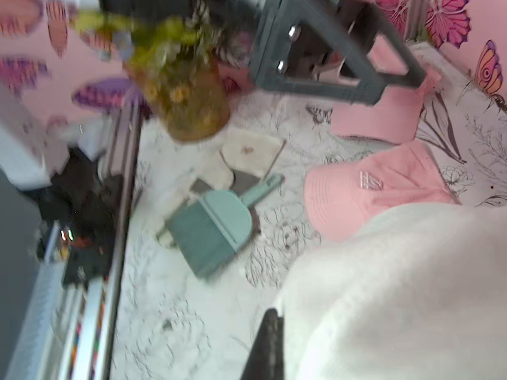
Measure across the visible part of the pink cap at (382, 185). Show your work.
Physical size ≈ 22.6 cm
Edges: (307, 211), (436, 168)
Apparent size = √((436 - 307)² + (211 - 168)²) = 136 px
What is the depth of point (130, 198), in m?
0.565
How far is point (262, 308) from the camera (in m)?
0.409
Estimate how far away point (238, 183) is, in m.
0.539
